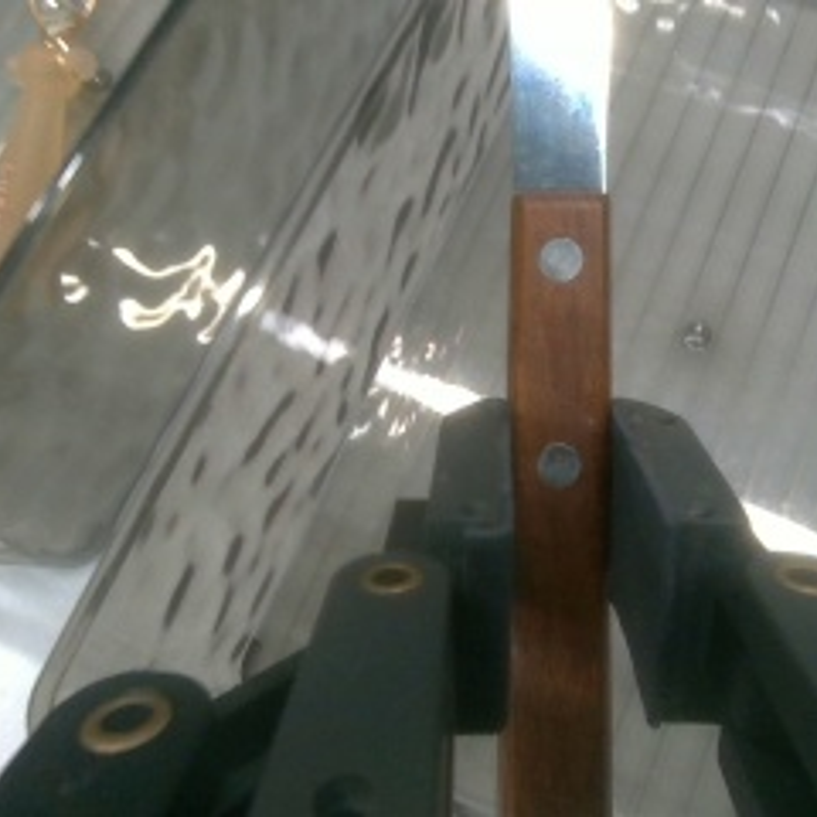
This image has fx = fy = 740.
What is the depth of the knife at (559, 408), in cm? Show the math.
Real size ≈ 1.1 cm
Edge pixels: (513, 408), (609, 408)
Apparent size = 609 - 513 = 96 px
Depth = focal length × real size / apparent size = 740 × 1.1 / 96 = 8.5 cm
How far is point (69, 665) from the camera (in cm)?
11.0
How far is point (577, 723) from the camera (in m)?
0.09
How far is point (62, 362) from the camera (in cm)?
14.8
